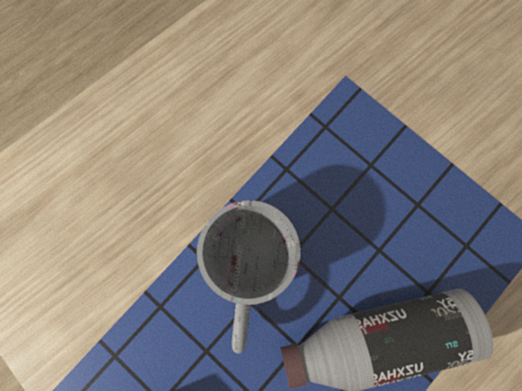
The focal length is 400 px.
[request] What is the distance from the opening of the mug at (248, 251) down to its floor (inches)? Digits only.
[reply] 2.1
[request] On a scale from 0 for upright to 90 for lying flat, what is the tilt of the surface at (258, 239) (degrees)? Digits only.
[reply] 90
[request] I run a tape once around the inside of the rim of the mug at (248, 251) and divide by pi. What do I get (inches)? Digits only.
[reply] 2.6
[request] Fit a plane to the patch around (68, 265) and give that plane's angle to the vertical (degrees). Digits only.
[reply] 90
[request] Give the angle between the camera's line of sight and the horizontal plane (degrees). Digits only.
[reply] 80
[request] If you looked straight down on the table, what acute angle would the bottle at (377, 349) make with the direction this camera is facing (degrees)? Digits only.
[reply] 77
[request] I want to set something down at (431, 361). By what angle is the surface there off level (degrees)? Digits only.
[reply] 29
